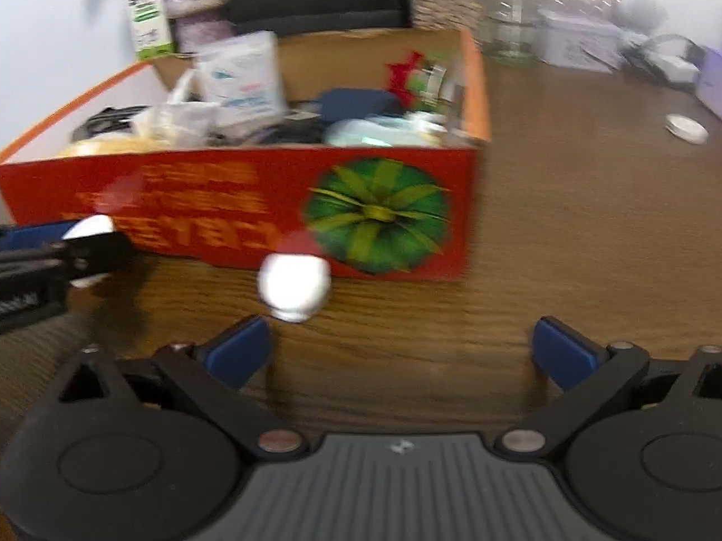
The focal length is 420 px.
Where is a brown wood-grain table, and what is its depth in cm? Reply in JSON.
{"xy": [598, 220], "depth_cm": 22.7}
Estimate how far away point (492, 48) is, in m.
0.514
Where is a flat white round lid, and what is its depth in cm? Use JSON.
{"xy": [686, 129], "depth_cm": 31.8}
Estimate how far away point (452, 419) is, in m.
0.137
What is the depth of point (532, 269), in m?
0.198
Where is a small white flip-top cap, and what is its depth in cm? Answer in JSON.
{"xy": [294, 285], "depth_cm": 17.6}
